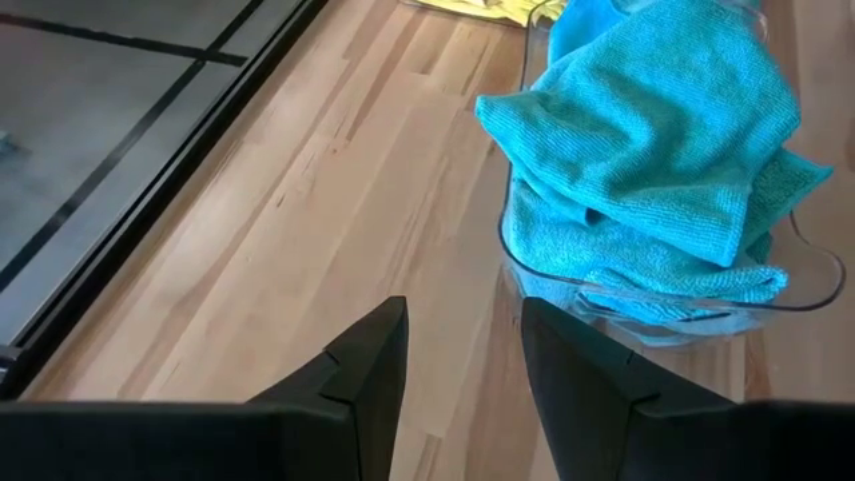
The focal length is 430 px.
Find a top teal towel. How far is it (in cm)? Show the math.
Position in the image: (645, 131)
Edge pixels: (558, 206), (784, 84)
Apparent size = sqrt((784 - 558)**2 + (206 - 84)**2) = 257 px
Physical size ~ 14.9 cm
Depth = focal length * physical size / apparent size = 430 * 14.9 / 257 = 24.9 cm
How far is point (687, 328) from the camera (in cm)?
25.2
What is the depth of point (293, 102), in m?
0.47
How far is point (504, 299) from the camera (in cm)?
33.1
